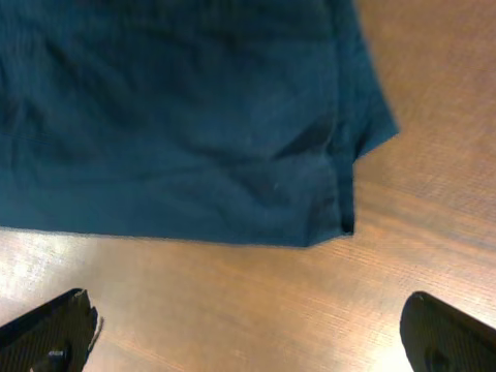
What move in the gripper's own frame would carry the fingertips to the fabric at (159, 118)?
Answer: 2.9 inches to the left, 0.3 inches up and 8.0 inches forward to get there.
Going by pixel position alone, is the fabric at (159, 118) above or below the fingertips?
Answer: The fabric at (159, 118) appears above the fingertips in the image.
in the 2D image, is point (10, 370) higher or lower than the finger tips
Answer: In the 2D image, point (10, 370) appears lower than the finger tips.
